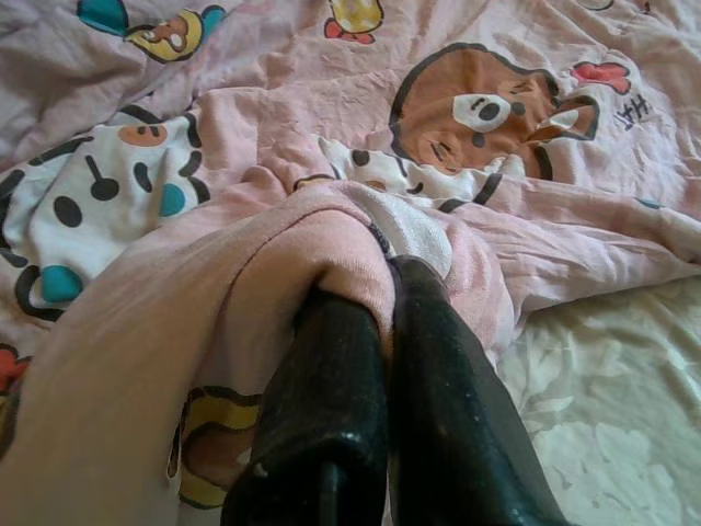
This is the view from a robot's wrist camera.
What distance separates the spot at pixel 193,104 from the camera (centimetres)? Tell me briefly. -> Close to 39.0 cm.
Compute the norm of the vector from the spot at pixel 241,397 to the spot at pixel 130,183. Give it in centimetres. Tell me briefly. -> Looks like 30.6 cm.
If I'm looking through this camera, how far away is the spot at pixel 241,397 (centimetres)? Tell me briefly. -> Close to 9.1 cm.
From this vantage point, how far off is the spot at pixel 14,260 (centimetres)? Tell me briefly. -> That's 30.7 cm.
